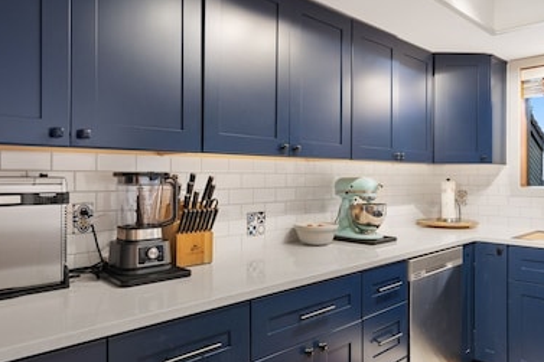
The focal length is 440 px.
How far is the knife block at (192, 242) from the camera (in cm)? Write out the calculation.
Edges: (164, 236), (213, 236)
Actual size ≈ 21.0 cm
Size in pixels = 213 - 164 = 49 px
Depth = focal length * actual size / size in pixels = 440 * 21.0 / 49 = 188.6 cm
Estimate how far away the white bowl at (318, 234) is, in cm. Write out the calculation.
Edges: (293, 230), (336, 230)
Actual size ≈ 23.7 cm
Size in pixels = 336 - 293 = 43 px
Depth = focal length * actual size / size in pixels = 440 * 23.7 / 43 = 242.5 cm
